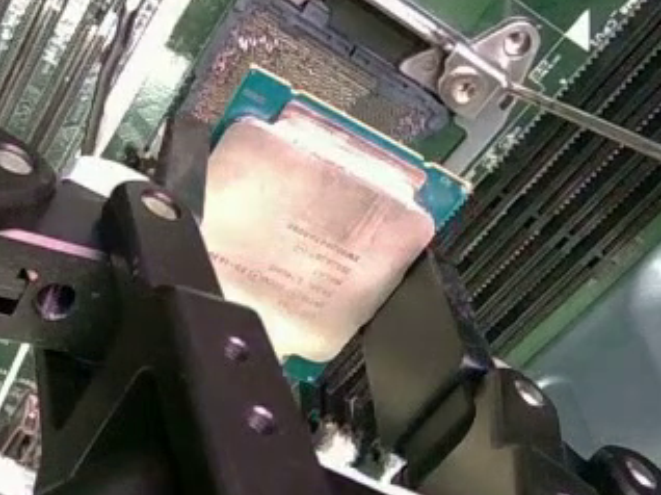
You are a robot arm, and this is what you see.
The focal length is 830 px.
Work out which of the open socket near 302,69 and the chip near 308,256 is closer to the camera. chip
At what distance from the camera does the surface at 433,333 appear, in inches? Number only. 5.5
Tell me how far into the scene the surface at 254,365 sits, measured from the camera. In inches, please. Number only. 3.3
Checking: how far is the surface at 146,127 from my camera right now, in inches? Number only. 7.0
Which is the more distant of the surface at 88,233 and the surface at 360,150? surface at 360,150
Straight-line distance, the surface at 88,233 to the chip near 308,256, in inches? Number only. 2.0
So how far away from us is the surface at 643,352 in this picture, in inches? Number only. 7.8
